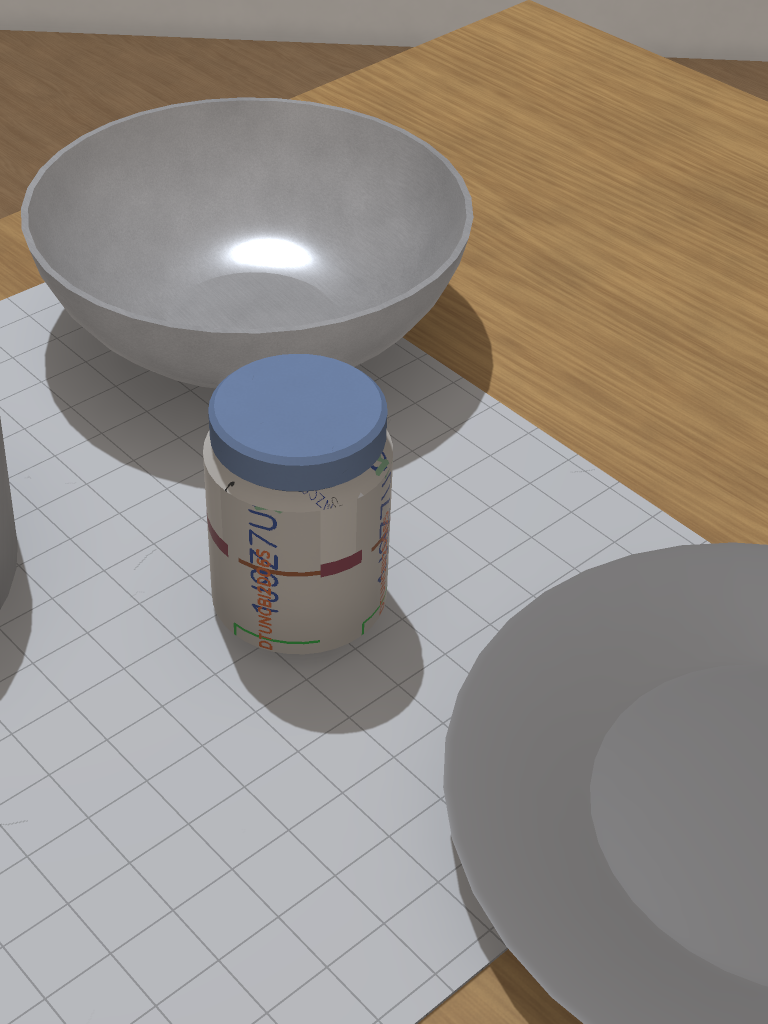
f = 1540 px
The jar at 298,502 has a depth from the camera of 511 millimeters.
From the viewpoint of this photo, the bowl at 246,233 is 755 millimeters away.
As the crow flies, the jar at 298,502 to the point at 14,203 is 2039 millimeters.
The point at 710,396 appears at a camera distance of 691 millimeters.
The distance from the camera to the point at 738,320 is 737 millimeters.
